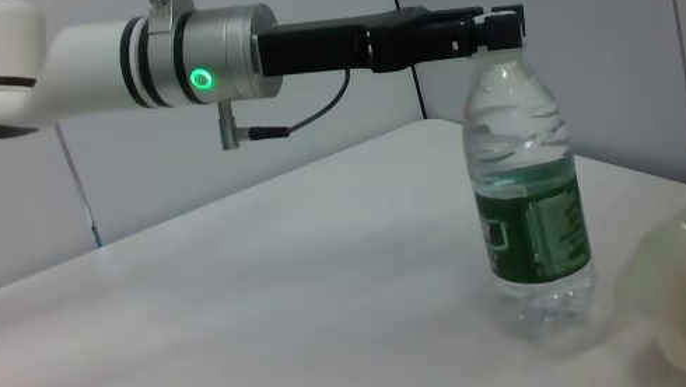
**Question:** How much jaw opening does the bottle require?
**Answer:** 5.7 cm

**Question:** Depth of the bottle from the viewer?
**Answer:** 46.7 cm

